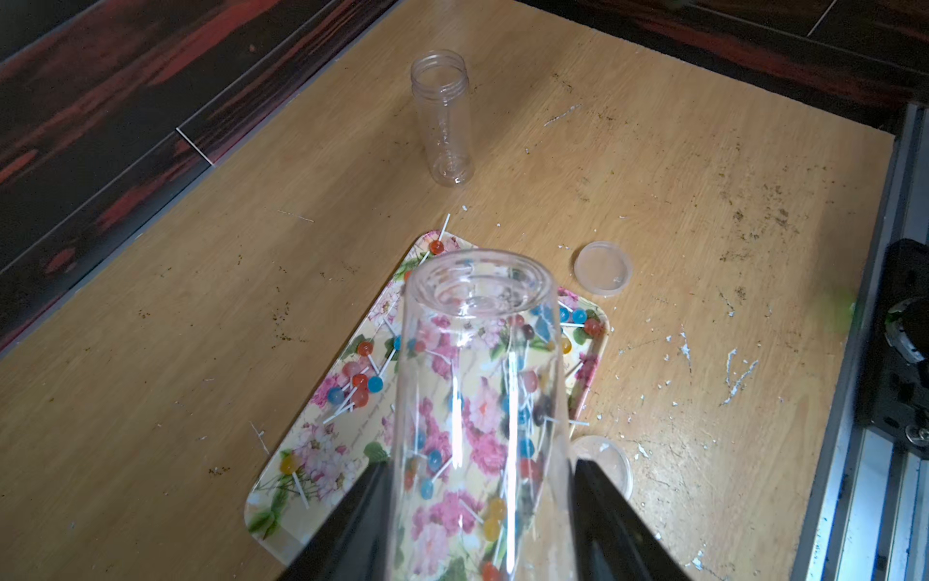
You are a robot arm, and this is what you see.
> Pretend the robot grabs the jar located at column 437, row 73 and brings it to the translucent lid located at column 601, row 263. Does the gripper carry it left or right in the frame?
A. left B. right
B. right
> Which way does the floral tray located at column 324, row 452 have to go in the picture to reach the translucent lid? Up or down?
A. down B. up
B. up
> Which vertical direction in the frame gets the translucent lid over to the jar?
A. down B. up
B. up
